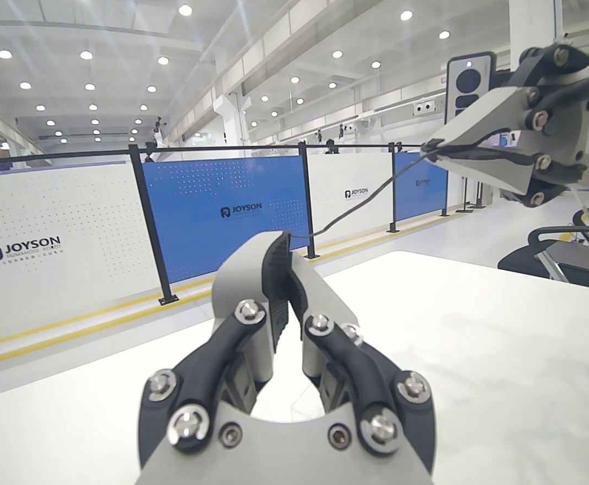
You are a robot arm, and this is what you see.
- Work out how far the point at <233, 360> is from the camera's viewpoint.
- 8.0 cm.
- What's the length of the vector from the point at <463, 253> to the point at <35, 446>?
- 293.9 cm.
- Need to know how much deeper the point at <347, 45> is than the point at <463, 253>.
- 233.3 cm.
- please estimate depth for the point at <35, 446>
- 23.1 cm.
